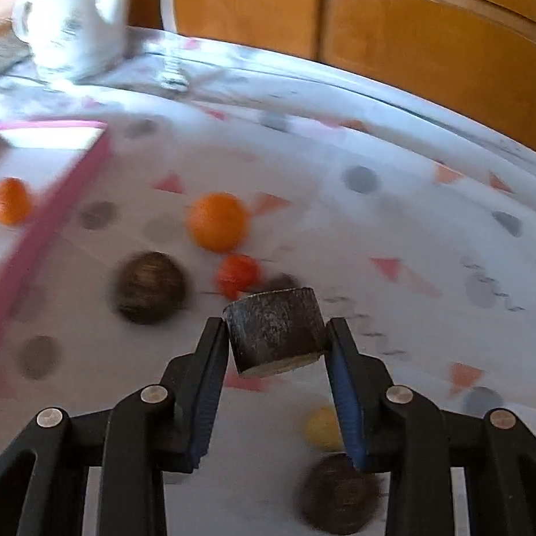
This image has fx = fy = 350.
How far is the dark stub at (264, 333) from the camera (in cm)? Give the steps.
True size ≈ 3.1 cm
Endpoints: (230, 342), (322, 319)
Size in pixels = √((322 − 230)² + (342 − 319)²) = 95 px
Distance = focal length × true size ÷ size in pixels = 350 × 3.1 ÷ 95 = 11.4 cm
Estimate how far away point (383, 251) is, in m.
0.254
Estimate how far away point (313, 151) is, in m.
0.312
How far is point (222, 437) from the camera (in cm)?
16.4
